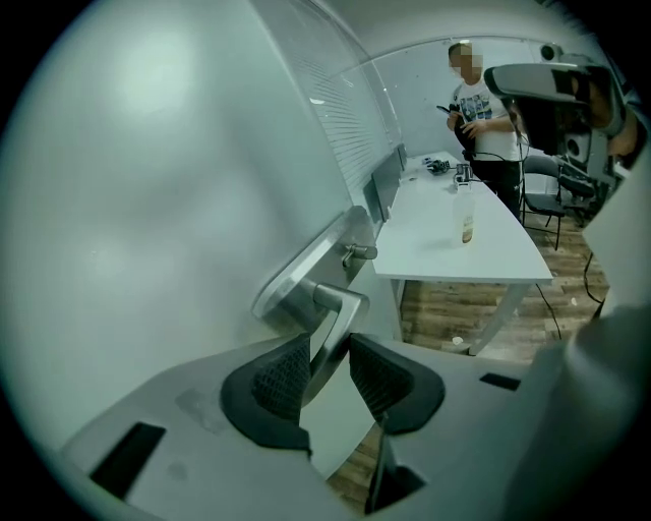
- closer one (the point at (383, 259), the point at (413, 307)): the point at (383, 259)
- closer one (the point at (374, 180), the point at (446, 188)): the point at (374, 180)
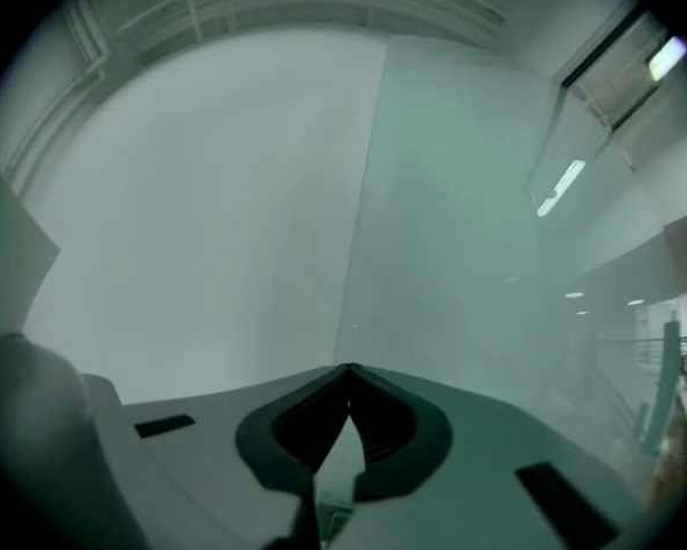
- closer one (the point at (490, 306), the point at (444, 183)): the point at (490, 306)
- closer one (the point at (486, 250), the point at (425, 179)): the point at (486, 250)
